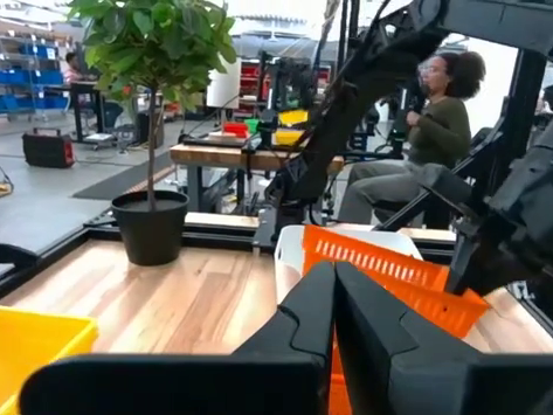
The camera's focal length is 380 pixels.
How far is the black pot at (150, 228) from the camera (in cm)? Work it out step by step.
Real span ≈ 9.4 cm
Endpoints: (119, 228), (182, 228)
Apparent span = 182 - 119 = 63 px
Depth = focal length · real span / apparent span = 380 · 9.4 / 63 = 56.7 cm
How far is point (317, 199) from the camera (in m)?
0.680
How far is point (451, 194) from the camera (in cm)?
35.2
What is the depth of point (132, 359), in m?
0.034
